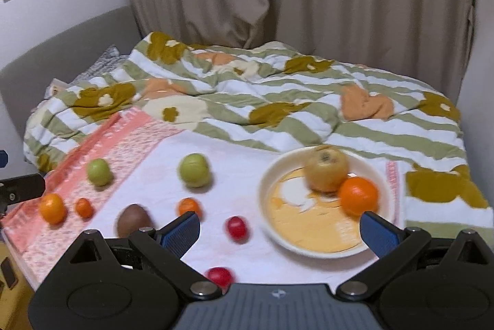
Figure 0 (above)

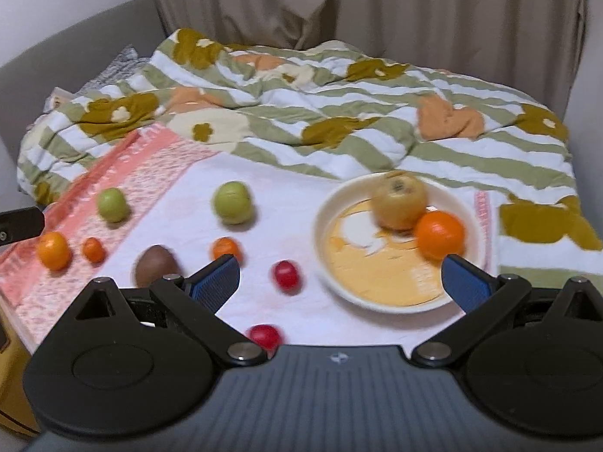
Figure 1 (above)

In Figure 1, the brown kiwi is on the left.
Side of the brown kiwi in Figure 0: left.
